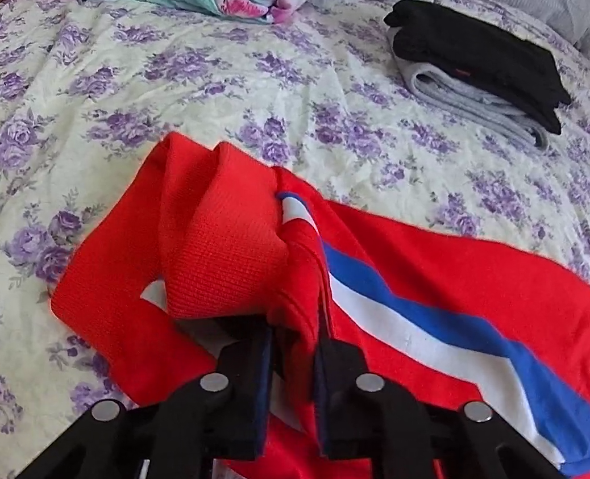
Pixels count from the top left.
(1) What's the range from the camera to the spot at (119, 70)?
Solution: Around 24.3cm
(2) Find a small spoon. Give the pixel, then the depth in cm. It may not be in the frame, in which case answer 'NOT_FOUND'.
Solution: NOT_FOUND
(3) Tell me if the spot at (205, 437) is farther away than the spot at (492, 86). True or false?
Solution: False
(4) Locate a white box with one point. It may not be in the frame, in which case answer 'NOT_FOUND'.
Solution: NOT_FOUND
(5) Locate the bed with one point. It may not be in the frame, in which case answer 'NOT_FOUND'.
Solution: (11, 128)
